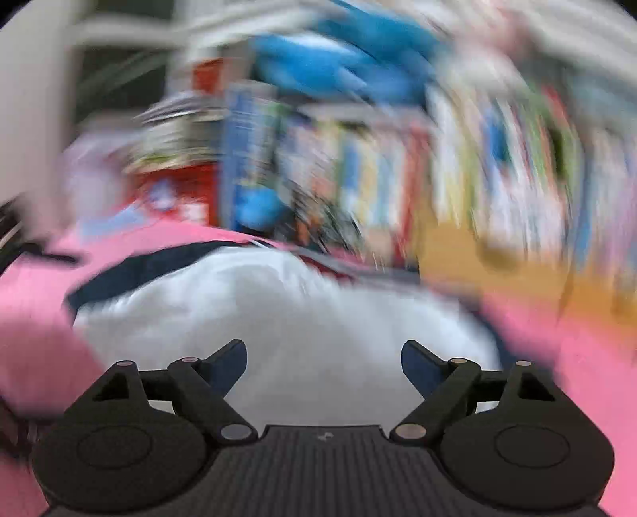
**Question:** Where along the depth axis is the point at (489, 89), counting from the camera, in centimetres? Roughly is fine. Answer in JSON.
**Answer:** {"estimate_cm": 34}

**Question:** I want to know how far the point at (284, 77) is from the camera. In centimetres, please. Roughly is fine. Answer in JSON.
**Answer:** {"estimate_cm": 42}

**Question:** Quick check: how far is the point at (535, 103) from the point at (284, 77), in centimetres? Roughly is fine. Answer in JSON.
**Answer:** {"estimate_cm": 41}

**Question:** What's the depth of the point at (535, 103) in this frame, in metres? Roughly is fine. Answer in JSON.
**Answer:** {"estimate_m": 0.31}

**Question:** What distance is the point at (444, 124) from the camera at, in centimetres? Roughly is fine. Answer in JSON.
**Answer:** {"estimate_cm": 38}

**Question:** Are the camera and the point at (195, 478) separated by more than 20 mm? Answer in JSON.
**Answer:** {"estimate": true}

